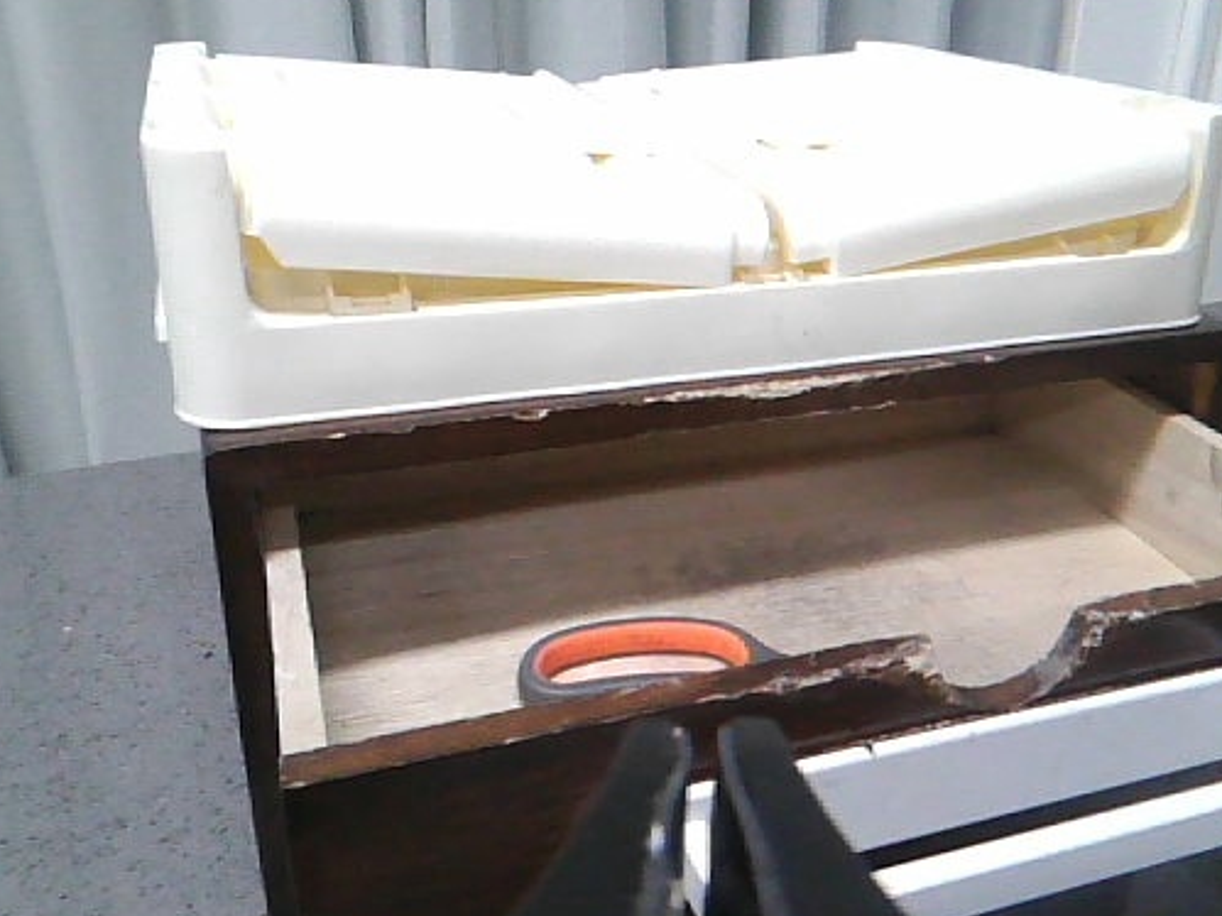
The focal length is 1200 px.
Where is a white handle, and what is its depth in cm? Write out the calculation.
Location: (926, 782)
Edge pixels: (1068, 701), (1107, 876)
Apparent span = sqrt((1107 - 1068)^2 + (876 - 701)^2) = 179 px
Real span: about 3.8 cm
Depth = focal length * real span / apparent span = 1200 * 3.8 / 179 = 25.5 cm
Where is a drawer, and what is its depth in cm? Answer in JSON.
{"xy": [953, 547], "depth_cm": 43.3}
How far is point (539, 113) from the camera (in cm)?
41.3
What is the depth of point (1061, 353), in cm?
39.2
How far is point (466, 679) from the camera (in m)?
0.349
